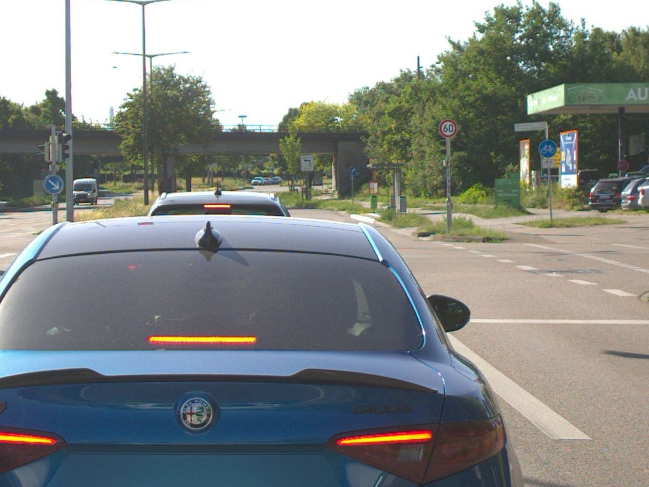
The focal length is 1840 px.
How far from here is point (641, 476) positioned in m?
9.98

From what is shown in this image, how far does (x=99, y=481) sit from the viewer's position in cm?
441

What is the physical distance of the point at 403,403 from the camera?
4.61 metres

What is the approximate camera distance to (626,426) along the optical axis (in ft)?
39.8

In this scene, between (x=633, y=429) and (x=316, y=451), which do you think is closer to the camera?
(x=316, y=451)

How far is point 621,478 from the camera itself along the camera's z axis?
387 inches

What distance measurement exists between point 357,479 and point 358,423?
0.49 feet

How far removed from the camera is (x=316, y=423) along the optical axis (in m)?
4.61

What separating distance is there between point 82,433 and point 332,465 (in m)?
0.63

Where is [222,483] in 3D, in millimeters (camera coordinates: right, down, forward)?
(-259, 605, 4664)

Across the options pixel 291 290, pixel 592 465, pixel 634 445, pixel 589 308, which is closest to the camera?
pixel 291 290

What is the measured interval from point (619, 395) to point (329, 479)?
9.57 meters

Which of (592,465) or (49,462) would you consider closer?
(49,462)

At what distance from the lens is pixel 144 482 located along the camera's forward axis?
4463 mm

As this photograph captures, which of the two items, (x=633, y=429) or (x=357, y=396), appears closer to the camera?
(x=357, y=396)

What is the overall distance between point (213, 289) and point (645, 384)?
1021 centimetres

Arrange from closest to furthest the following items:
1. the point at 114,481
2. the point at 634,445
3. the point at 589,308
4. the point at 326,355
the point at 114,481 < the point at 326,355 < the point at 634,445 < the point at 589,308

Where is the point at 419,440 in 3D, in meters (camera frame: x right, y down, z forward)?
(0.24, 0.49, 4.65)

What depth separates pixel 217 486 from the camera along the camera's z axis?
460cm

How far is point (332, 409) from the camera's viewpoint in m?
4.58

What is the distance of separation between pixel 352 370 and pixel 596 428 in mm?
7279

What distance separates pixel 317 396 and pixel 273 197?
11757 millimetres

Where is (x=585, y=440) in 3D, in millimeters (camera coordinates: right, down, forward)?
(1607, 1204, 11361)
